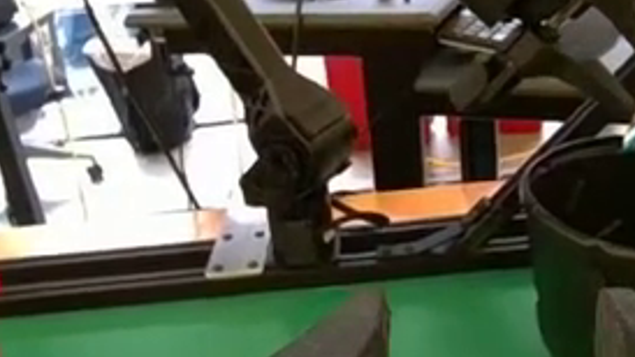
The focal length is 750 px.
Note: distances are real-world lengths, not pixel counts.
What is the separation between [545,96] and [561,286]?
493mm

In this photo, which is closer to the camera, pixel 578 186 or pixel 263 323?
pixel 578 186

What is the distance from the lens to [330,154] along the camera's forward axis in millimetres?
621

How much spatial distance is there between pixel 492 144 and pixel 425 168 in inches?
22.20

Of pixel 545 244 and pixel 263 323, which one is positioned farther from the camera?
pixel 263 323

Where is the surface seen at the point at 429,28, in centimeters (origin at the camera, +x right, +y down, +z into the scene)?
(14.4, -18.9, 94.6)

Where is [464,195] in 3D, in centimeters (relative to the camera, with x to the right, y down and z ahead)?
(15.5, 1.8, 77.3)

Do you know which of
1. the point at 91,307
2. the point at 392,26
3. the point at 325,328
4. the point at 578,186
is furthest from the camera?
the point at 392,26

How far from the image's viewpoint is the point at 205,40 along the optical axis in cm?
63.2

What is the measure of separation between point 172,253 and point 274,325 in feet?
0.489

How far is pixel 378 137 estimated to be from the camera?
1.025 meters

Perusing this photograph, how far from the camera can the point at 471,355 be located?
545 millimetres

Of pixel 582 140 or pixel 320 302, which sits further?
pixel 320 302

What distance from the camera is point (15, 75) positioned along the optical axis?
237.1cm

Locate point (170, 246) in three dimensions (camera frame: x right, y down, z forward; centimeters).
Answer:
(-13.6, 6.5, 72.2)

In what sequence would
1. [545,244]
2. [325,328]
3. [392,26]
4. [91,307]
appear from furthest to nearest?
[392,26] > [91,307] > [545,244] > [325,328]

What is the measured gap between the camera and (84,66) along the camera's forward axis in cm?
348.6

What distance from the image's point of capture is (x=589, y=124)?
58.0 cm

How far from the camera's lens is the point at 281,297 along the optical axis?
2.122 ft

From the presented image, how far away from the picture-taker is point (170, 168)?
3075mm

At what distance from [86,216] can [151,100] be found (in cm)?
63.8

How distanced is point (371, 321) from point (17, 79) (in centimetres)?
244.7

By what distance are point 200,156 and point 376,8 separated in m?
2.264
